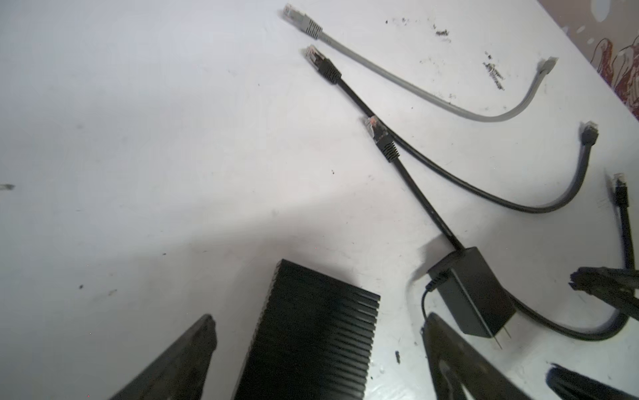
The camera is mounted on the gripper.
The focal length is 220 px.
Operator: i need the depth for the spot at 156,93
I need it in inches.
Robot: 7.1in
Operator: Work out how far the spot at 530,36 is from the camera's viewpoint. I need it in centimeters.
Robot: 39.8cm
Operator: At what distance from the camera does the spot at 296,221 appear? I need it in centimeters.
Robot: 17.0cm
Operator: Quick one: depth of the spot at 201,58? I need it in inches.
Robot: 8.0in
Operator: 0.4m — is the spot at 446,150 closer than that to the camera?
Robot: yes
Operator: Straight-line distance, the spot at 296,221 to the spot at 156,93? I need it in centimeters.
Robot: 14.7cm
